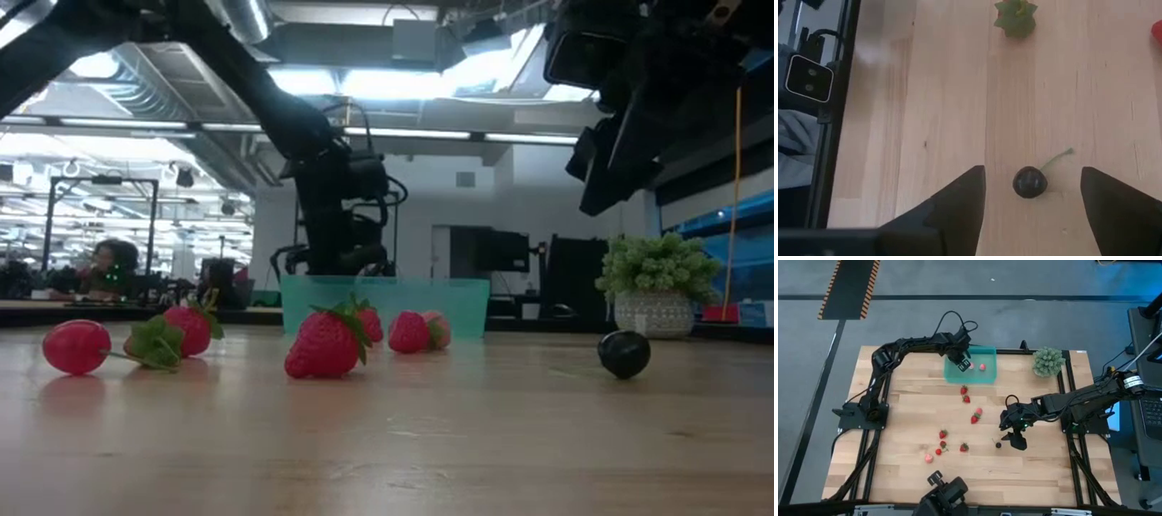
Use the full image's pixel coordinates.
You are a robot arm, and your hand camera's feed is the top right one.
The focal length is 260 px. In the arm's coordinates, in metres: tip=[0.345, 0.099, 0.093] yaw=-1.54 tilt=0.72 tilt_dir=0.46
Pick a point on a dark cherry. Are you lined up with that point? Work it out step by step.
Dark cherry: at (1028, 183)
Spot straight below the gripper: (1066, 200)
Gap right in the image: about -0.024 m
Gap up in the image: about 0.013 m
Image right, in the arm's axes = (cos(yaw), sin(yaw)) = (cos(-1.54), sin(-1.54)) = (0.031, -1.000)
Image up, in the arm's axes = (-sin(yaw), cos(yaw)) = (1.000, 0.031)
Move = gap right * image right + gap up * image up = -0.024 * (0.031, -1.000) + 0.013 * (1.000, 0.031) = (0.012, 0.024) m
Goal = tip + move = (0.345, 0.099) + (0.012, 0.024) = (0.357, 0.123) m
Length of the move = sqrt(0.012^2 + 0.024^2) = 0.027 m
Lined up (within 0.02 m)? 0.027 >= 0.02, so no
